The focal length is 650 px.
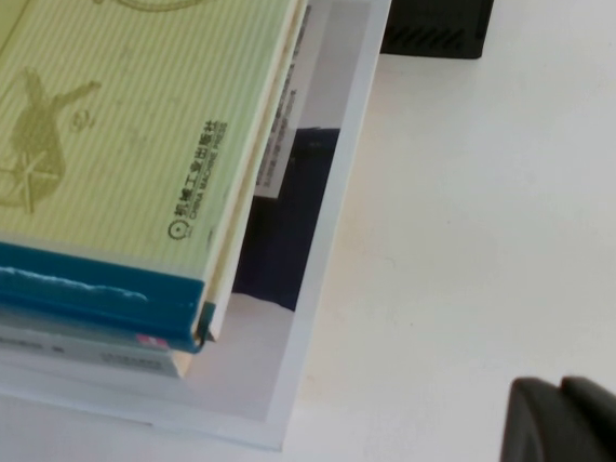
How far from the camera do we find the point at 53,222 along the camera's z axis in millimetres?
206

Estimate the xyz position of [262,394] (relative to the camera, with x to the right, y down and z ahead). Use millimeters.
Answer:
(-17, 60, 238)

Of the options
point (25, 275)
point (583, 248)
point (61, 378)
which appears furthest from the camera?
point (583, 248)

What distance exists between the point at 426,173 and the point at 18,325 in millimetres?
197

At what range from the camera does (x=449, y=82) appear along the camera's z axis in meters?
0.349

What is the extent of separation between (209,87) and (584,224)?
0.186m

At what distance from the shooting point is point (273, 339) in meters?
0.247

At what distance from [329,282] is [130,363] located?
102mm

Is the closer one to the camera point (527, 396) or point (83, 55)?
point (527, 396)

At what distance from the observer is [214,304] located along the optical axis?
20.5 centimetres

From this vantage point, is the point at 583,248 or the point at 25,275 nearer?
the point at 25,275

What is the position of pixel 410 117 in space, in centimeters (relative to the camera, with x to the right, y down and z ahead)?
(5.2, -5.8, 34.1)

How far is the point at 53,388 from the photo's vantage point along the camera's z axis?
0.826ft

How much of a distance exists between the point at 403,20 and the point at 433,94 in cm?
4.0

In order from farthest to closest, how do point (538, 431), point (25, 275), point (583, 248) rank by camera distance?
point (583, 248) > point (25, 275) > point (538, 431)

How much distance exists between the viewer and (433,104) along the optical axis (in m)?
0.344

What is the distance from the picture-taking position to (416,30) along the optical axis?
34.3 cm

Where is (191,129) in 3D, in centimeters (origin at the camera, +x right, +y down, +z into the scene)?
(-3.8, -3.4, 21.7)

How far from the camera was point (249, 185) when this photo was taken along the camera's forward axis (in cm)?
22.7

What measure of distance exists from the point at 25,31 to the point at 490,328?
0.723ft

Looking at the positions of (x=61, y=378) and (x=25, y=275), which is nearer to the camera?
(x=25, y=275)

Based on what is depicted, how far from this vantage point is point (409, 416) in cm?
27.3

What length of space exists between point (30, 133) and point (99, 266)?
5.7 cm
